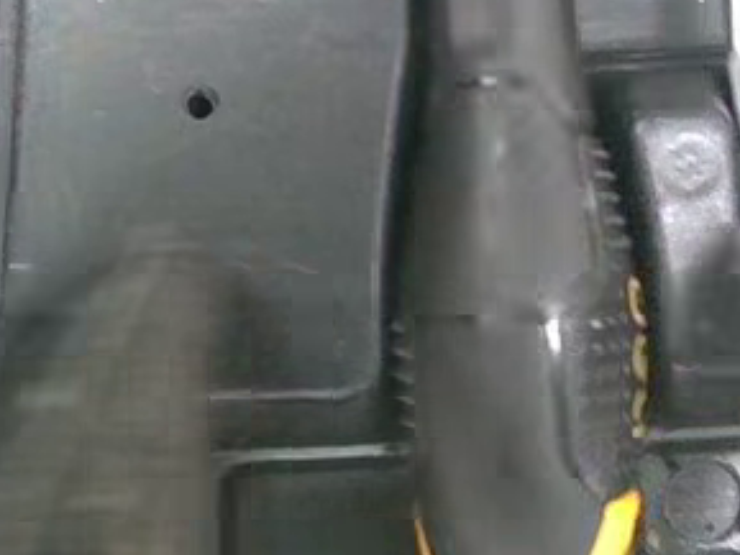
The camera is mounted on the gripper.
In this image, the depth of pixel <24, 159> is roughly 0.106 metres.
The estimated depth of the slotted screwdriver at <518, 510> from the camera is 0.096 metres.
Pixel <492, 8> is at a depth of 0.098 metres.
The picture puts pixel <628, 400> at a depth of 0.098 metres.
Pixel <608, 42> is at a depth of 0.115 metres.
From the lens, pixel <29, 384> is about 0.072 metres away.
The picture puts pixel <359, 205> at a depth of 0.104 metres.
